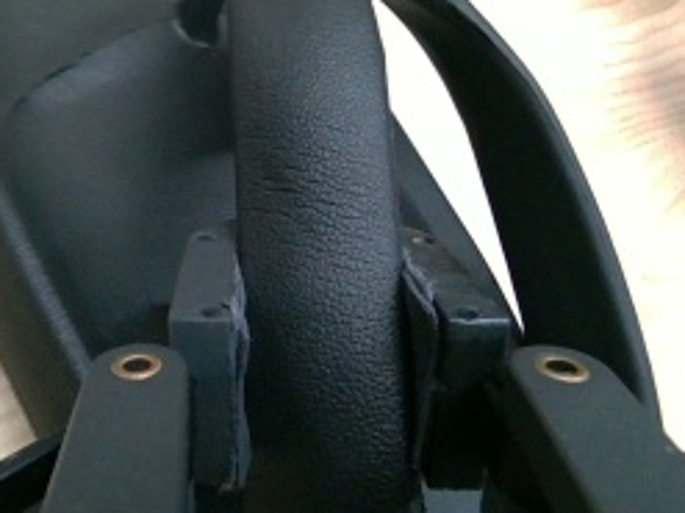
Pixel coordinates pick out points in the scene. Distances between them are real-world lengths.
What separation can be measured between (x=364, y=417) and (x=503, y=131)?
82 mm

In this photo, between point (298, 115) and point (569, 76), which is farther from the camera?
point (569, 76)

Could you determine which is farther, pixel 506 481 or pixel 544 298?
pixel 544 298

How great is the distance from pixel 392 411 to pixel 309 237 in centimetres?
2.7

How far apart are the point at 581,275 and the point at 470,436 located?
71 mm

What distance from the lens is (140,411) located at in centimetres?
6.2

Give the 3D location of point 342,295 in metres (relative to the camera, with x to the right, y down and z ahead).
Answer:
(0.000, 0.005, 0.086)

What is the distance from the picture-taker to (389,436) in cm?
8.4

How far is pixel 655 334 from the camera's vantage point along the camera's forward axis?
9.14 inches

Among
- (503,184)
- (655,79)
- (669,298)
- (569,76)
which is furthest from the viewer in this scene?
(655,79)

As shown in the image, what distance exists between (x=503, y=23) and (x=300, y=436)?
22.1 centimetres

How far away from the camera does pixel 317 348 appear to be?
0.278 ft

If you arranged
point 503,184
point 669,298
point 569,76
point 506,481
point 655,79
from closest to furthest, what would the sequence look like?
point 506,481, point 503,184, point 669,298, point 569,76, point 655,79

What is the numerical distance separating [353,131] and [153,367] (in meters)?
0.04

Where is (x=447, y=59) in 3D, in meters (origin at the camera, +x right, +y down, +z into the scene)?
(0.021, -0.040, 0.128)

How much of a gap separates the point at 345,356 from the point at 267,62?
4.5 cm

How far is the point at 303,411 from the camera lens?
0.08m

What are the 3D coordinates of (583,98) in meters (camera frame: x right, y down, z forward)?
(0.098, -0.065, 0.267)

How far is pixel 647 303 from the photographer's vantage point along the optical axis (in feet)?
0.78

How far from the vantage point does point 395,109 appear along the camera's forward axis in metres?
0.20

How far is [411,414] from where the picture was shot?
0.283ft

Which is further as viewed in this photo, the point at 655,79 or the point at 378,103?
the point at 655,79

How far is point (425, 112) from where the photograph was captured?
211mm
